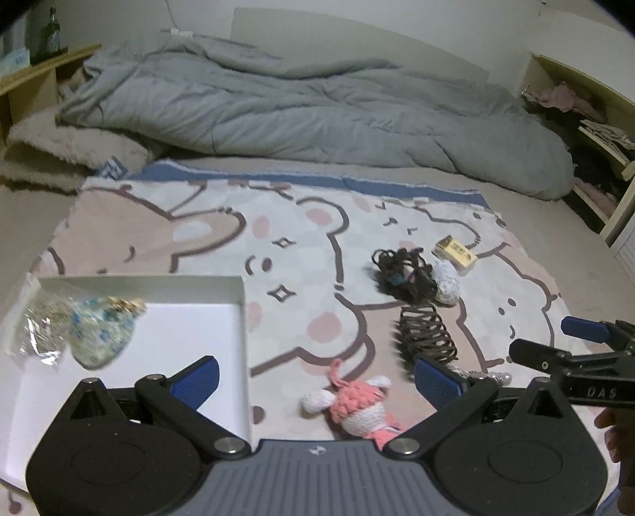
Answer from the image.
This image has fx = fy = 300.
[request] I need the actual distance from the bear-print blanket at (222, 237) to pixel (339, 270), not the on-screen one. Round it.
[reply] 7 inches
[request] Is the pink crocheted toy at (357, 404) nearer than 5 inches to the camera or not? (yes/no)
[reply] no
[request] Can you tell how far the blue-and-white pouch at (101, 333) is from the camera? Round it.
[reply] 10 inches
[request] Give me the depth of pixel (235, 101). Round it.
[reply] 23 inches
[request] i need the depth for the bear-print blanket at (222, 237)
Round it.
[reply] 17 inches
